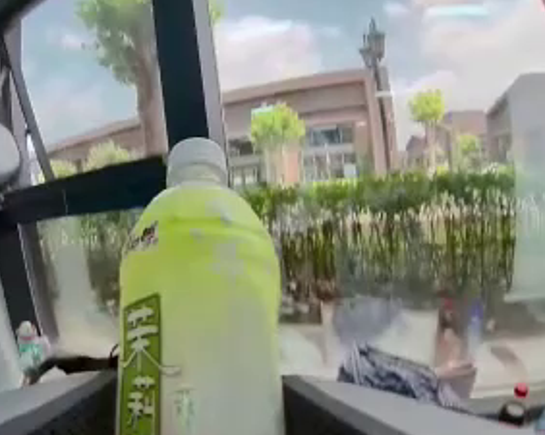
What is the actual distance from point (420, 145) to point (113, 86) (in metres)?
0.792

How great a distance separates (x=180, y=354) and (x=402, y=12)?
0.722 meters

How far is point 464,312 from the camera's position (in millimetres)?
657

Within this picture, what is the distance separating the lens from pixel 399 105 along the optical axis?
1.939 ft

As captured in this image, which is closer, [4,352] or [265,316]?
[265,316]

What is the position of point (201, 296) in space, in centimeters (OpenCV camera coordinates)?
(-2.3, 2.7, 9.4)

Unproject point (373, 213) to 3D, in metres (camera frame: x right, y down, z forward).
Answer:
(0.227, -0.010, 0.661)

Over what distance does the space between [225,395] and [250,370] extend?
0.48 inches

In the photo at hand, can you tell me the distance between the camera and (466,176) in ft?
1.950

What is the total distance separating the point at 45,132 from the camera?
788mm

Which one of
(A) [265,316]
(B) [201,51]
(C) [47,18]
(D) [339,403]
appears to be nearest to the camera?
(D) [339,403]

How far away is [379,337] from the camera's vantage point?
0.713m

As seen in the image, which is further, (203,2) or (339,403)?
(203,2)

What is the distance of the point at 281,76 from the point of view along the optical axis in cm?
61.9

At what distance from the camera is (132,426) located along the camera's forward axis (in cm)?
7.8

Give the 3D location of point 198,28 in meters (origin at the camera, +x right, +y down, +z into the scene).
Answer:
(-0.146, -0.425, 0.575)

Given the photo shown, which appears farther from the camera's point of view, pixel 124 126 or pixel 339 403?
pixel 124 126

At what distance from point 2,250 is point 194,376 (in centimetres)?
121.4

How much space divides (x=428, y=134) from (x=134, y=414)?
0.678 m

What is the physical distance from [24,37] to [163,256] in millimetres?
1281

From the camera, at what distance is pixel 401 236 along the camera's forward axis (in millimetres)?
660

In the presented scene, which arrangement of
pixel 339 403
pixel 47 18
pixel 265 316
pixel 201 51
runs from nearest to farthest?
pixel 339 403 → pixel 265 316 → pixel 201 51 → pixel 47 18

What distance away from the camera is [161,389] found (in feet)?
0.266
